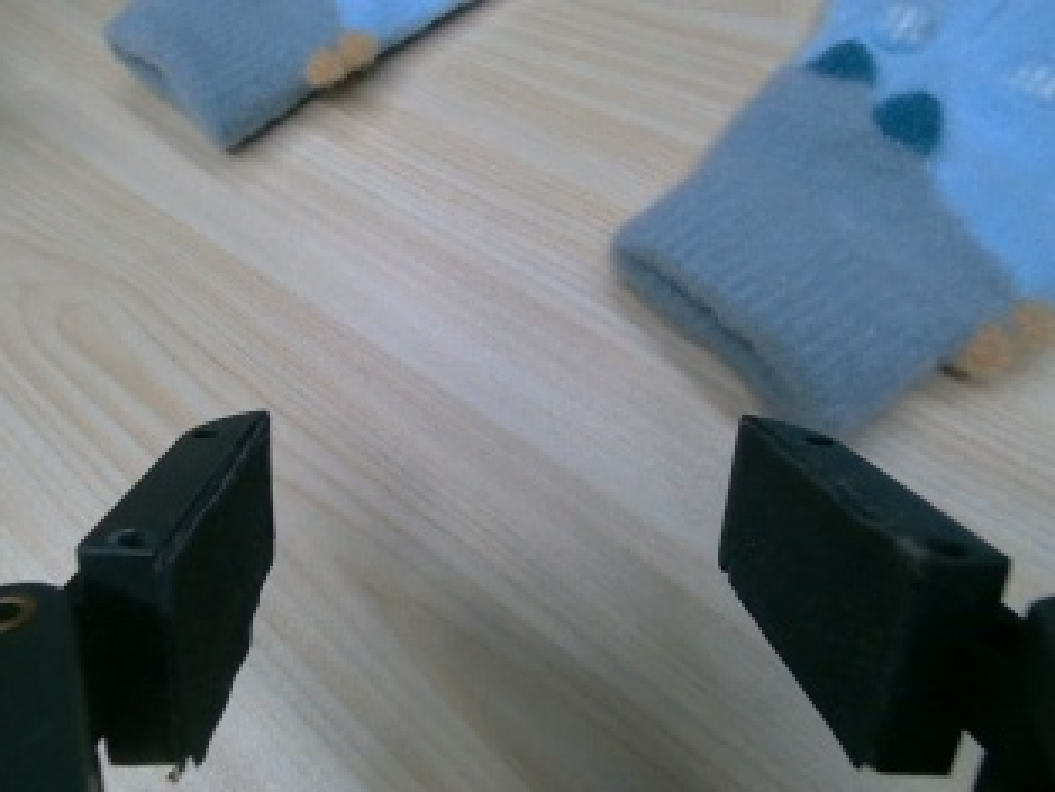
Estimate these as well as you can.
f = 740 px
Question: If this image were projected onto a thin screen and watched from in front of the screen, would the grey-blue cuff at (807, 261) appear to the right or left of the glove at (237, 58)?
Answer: right

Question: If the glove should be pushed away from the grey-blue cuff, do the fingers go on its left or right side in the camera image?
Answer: right

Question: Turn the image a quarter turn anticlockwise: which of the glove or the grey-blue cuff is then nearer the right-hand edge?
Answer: the grey-blue cuff

